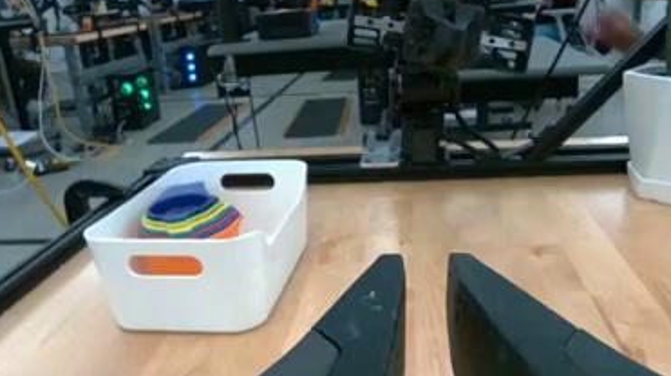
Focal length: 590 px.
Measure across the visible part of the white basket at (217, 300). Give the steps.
Real span ≈ 17.3 cm
Edges: (89, 246), (302, 246)
Span in the image = 302 - 89 = 213 px
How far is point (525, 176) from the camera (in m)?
0.743
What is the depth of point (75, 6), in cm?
457.6
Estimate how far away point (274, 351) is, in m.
0.418
